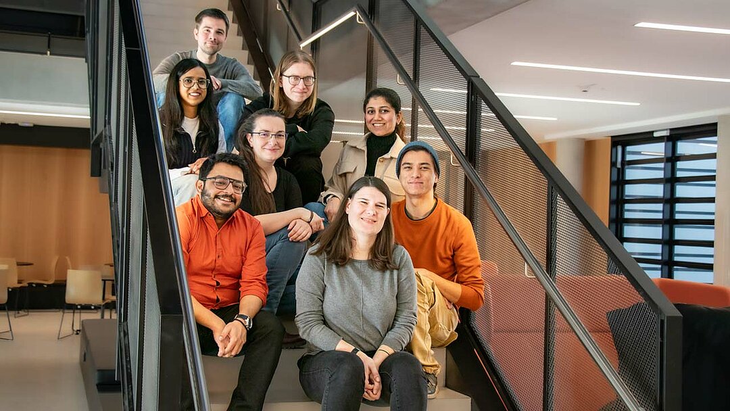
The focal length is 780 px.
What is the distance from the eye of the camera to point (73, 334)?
1114 centimetres

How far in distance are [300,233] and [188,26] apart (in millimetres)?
4336

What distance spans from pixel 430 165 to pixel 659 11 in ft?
12.4

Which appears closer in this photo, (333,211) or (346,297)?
(346,297)

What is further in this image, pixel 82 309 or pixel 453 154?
pixel 82 309

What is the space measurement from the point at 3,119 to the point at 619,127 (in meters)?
10.6

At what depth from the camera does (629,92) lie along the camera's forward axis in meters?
10.0

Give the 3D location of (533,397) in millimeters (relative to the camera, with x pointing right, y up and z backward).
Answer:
(650, -741, -2992)

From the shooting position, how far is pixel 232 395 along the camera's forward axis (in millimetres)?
2730

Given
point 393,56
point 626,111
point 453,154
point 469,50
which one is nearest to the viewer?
point 453,154

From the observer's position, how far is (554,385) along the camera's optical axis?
112 inches

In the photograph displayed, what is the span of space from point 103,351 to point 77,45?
5207mm

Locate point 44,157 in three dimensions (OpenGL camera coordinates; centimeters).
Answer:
(-637, 95, -1544)

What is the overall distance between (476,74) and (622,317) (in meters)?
1.42

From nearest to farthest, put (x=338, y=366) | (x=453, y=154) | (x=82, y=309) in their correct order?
(x=338, y=366)
(x=453, y=154)
(x=82, y=309)

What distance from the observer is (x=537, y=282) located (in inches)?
117

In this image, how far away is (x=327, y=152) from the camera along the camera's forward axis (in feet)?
14.8

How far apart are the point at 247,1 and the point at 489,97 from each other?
15.3 ft

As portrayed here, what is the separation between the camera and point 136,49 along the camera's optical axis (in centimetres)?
296

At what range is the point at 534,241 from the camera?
2.96 m

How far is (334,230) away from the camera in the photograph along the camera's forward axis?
308 cm

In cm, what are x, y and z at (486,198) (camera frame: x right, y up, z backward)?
(50, 3, -320)

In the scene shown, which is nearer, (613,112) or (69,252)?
(613,112)
